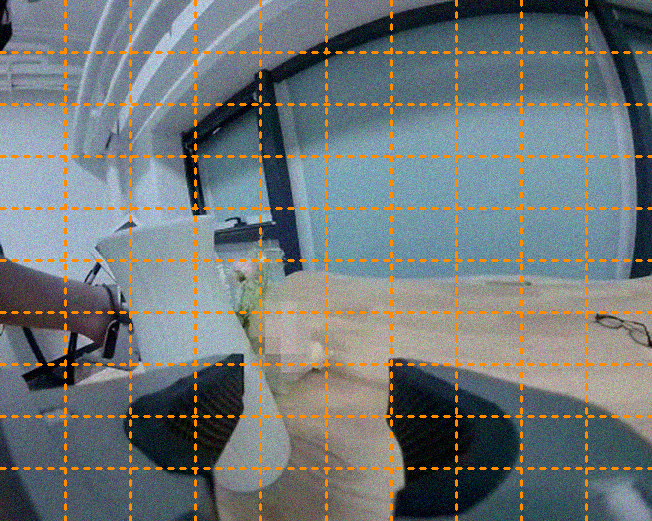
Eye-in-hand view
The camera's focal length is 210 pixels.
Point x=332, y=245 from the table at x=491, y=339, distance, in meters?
About 0.883m, straight-line.
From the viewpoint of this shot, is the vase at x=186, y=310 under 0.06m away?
no
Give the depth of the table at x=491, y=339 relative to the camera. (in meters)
0.310m, roughly.
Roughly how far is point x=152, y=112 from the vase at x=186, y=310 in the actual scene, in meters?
They're about 2.020m apart.
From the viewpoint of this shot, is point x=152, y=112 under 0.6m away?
no
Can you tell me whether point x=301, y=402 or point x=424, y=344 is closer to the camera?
Point x=301, y=402 sits closer.
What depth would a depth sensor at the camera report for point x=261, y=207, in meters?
I'd say 1.275m.
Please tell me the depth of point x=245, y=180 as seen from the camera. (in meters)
Roughly 1.283m.
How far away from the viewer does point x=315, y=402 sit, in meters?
I'd estimate 0.251m.
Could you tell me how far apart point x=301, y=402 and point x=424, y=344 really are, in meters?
roughly 0.217m
